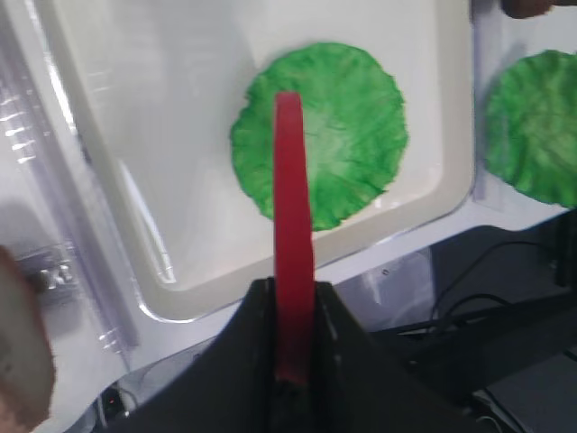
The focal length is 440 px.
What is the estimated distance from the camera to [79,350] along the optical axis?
28.7cm

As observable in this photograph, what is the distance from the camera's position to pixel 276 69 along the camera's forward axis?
0.847 feet

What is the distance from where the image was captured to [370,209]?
1.117 ft

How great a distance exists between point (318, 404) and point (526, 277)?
1834 millimetres

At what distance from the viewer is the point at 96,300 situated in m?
0.280

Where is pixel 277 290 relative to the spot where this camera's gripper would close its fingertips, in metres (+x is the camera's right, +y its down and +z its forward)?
(-0.004, -0.007, -0.024)

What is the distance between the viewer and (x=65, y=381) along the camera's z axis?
0.288 m

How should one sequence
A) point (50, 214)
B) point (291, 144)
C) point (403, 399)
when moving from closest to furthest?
point (403, 399)
point (291, 144)
point (50, 214)

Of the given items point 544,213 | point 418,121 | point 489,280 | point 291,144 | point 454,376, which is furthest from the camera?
point 489,280

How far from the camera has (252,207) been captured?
0.303 m

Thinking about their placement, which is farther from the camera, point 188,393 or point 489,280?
point 489,280

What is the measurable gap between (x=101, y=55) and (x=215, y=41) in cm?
6.3

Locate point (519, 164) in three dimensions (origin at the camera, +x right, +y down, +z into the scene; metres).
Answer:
(0.185, -0.026, 0.357)

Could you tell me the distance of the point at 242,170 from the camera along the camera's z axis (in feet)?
0.884

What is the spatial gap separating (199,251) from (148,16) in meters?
0.147

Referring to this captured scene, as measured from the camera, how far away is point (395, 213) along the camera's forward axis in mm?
345

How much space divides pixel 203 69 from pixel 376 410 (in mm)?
237

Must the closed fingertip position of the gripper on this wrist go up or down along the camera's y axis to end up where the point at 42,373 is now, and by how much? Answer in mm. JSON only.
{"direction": "down", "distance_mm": 63}

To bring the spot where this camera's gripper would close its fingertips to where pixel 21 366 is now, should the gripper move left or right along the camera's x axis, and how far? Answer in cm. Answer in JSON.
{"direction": "left", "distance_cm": 13.0}

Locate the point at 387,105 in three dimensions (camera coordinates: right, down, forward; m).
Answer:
(0.064, -0.060, 0.291)

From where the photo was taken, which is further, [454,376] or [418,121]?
[454,376]

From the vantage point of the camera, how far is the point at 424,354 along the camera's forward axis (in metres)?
0.521

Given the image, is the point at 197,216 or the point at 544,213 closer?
the point at 197,216

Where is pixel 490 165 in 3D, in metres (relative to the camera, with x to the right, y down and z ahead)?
(0.160, -0.025, 0.353)

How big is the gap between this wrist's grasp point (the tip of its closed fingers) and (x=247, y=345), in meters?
0.039

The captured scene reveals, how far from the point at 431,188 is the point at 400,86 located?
0.294 feet

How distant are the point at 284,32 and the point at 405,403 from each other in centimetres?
24.8
